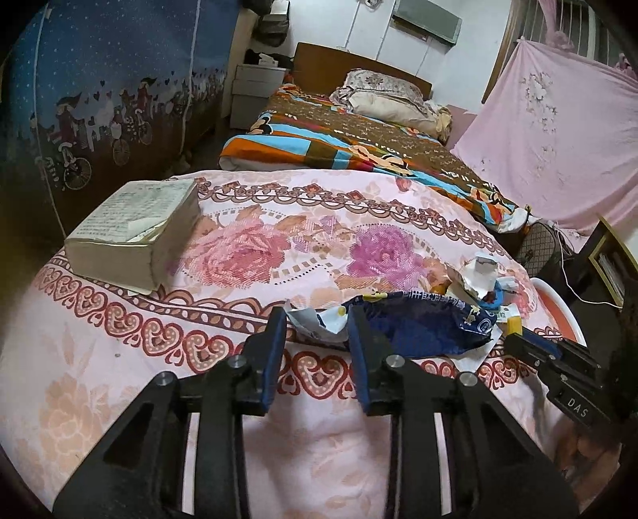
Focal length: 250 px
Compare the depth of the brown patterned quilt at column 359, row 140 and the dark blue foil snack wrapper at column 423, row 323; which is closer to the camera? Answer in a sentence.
In the comparison between the brown patterned quilt at column 359, row 140 and the dark blue foil snack wrapper at column 423, row 323, the closer to the camera is the dark blue foil snack wrapper.

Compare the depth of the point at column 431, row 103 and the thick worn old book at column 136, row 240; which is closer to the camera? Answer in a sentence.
In the comparison between the point at column 431, row 103 and the thick worn old book at column 136, row 240, the closer to the camera is the thick worn old book at column 136, row 240.

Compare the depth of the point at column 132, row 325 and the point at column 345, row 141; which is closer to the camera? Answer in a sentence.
In the comparison between the point at column 132, row 325 and the point at column 345, row 141, the closer to the camera is the point at column 132, row 325.

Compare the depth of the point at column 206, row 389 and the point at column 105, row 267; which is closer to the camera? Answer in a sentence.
In the comparison between the point at column 206, row 389 and the point at column 105, row 267, the closer to the camera is the point at column 206, row 389.

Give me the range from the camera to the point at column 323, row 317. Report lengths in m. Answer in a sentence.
The depth of the point at column 323, row 317 is 0.123 m.

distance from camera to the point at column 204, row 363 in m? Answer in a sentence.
The scene depth at the point at column 204, row 363 is 0.112 m.

